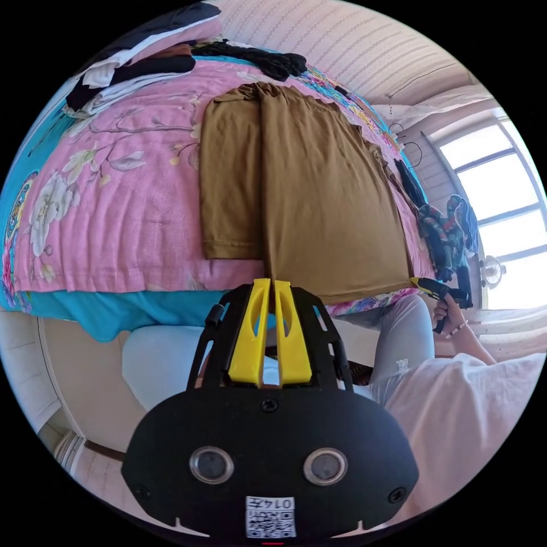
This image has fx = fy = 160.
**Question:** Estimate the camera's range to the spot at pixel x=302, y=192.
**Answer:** 228 mm

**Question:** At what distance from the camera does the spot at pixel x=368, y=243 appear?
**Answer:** 295 mm

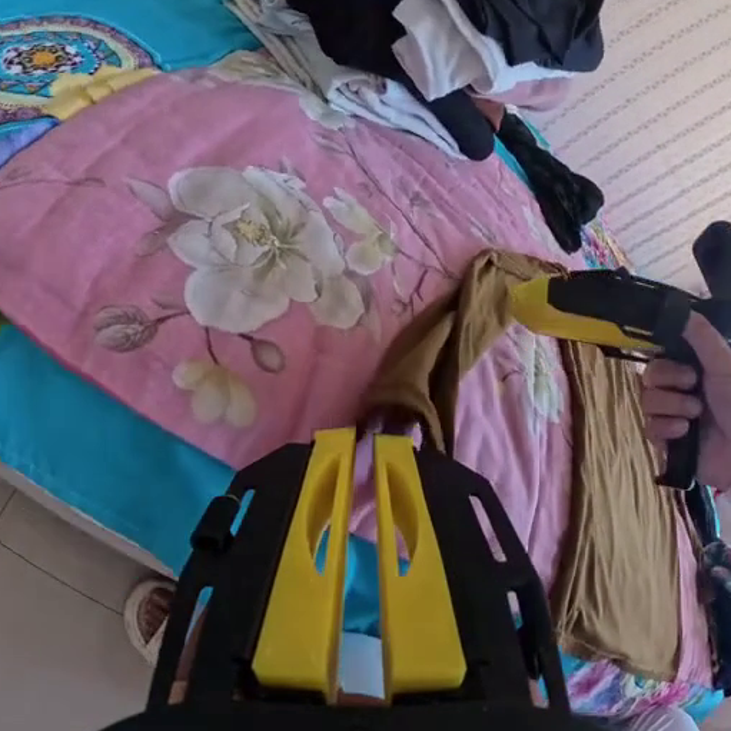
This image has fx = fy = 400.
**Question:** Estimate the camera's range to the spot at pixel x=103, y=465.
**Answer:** 175 mm

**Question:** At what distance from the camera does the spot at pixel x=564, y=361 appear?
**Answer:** 474 mm

